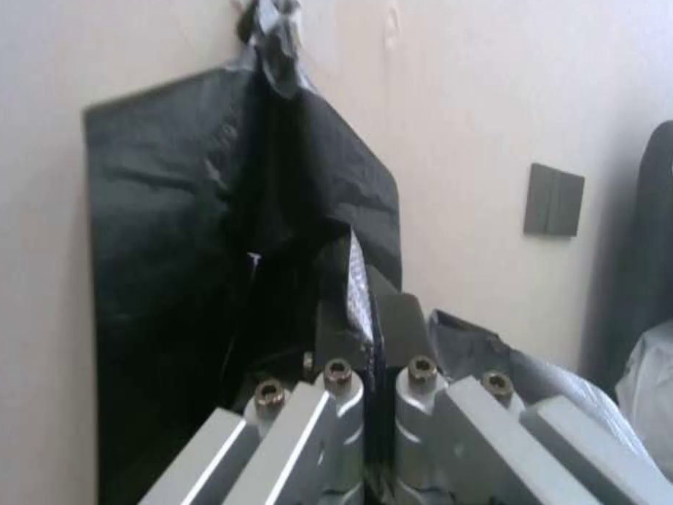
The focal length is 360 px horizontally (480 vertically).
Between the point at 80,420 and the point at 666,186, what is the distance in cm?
91.8

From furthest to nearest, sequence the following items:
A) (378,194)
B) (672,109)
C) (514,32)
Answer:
(672,109) → (514,32) → (378,194)

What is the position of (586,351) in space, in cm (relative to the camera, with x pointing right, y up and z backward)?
(51.9, -15.4, -73.2)

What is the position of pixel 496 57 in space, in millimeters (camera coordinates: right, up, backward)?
(228, 207, -504)

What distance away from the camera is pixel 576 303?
68.8 cm

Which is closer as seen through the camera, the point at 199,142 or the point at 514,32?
the point at 199,142

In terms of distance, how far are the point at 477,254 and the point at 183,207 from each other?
1.403 feet

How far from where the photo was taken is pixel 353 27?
15.12 inches

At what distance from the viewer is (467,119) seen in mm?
488

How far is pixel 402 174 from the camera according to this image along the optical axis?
439 millimetres

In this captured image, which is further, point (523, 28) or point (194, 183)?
point (523, 28)

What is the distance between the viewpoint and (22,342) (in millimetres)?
264

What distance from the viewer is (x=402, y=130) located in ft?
1.420

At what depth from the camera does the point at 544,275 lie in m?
0.623

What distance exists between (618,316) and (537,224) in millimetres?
297

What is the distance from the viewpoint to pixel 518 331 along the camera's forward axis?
1.979ft

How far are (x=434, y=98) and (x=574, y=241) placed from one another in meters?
0.403

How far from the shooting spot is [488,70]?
49.8 cm

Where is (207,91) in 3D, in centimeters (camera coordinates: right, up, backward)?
(-9.5, 8.9, -26.1)

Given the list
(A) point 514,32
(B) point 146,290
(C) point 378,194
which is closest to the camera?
(B) point 146,290

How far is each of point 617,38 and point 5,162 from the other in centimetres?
89.5

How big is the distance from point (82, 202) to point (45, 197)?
0.075 feet

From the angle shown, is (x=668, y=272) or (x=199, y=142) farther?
(x=668, y=272)
